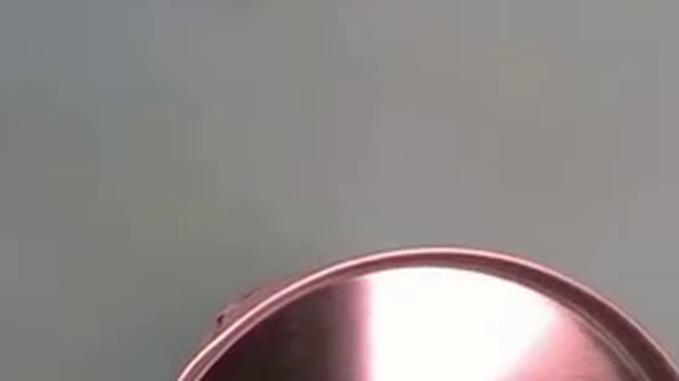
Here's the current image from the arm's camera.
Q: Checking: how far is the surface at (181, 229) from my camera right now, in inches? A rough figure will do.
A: 7 inches
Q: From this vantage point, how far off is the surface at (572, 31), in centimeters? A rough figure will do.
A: 19 centimeters
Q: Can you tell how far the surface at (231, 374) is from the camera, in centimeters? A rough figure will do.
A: 8 centimeters
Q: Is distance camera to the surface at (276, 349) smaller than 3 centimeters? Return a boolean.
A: false
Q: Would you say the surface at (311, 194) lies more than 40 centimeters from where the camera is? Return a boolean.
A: false
